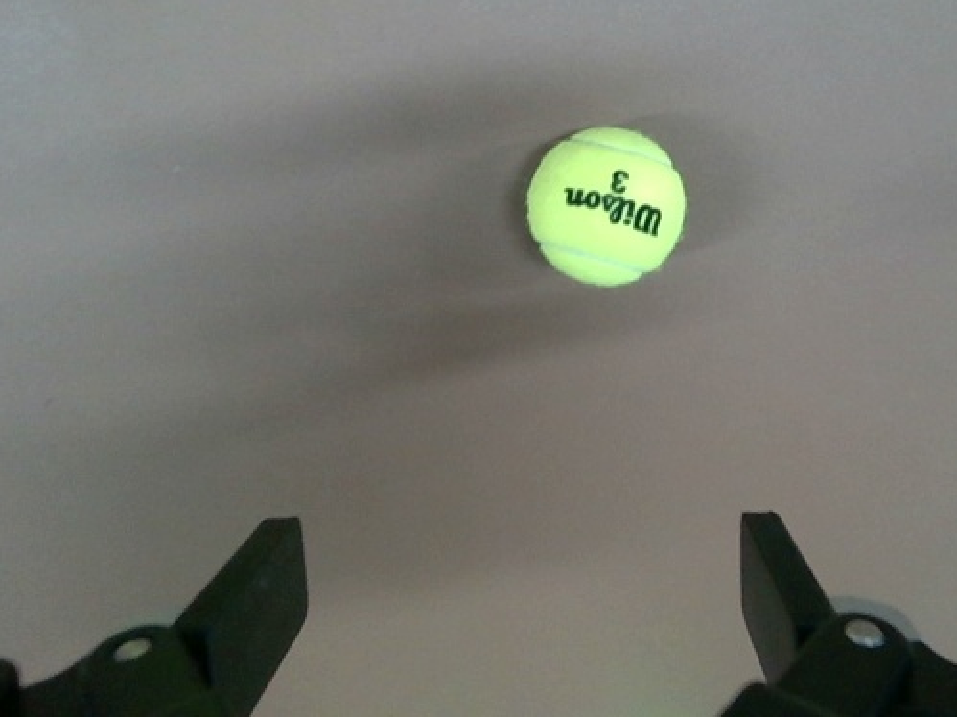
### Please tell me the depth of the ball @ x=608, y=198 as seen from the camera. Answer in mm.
297mm

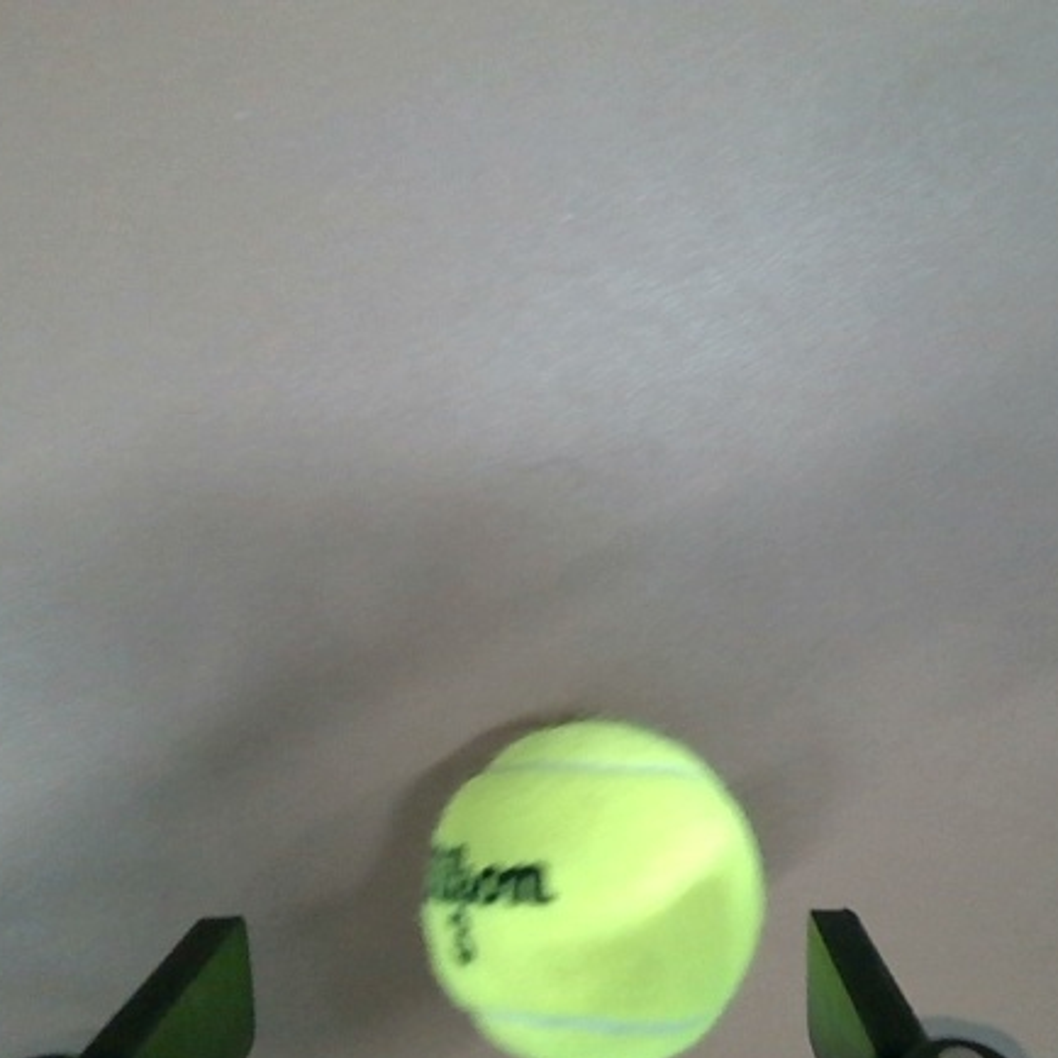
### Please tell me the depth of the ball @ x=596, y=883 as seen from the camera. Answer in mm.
170mm

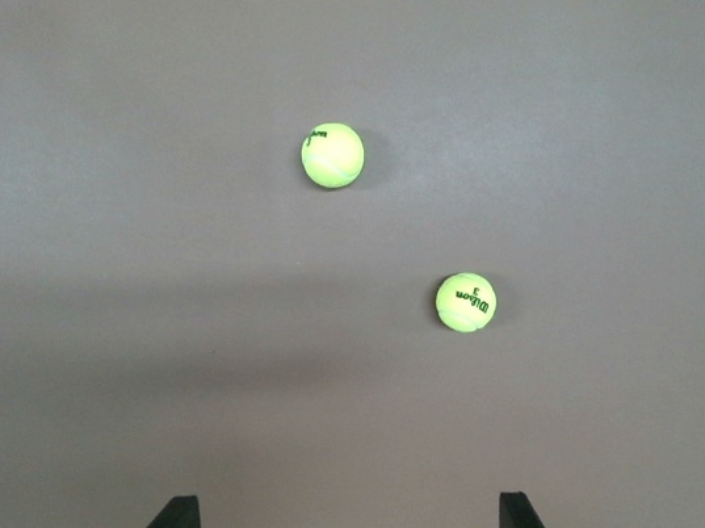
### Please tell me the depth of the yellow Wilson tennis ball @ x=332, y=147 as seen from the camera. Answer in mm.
527mm

